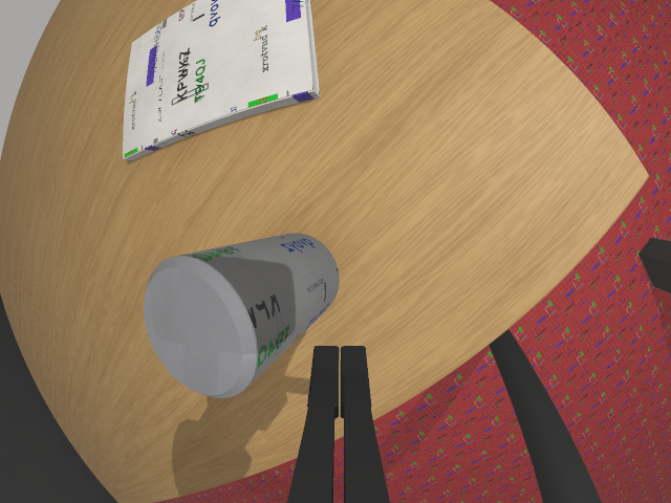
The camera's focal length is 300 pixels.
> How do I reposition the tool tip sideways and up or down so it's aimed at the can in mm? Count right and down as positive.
(-38, -24)
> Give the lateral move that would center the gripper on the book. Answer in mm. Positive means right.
-104
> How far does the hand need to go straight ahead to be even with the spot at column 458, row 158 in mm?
100
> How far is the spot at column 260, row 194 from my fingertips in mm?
152
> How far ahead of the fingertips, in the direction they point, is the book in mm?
155
